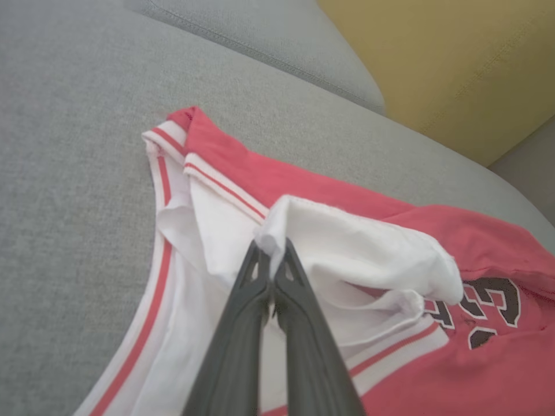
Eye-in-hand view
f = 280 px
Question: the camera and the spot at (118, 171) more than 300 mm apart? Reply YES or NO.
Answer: NO

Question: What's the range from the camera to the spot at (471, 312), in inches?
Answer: 7.9 in

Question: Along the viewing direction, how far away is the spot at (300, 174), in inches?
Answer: 7.1 in

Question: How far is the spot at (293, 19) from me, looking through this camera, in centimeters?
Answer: 60.6 cm

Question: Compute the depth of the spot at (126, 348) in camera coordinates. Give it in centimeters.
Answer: 10.1 cm

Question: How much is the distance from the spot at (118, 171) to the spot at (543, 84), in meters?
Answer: 0.802 m

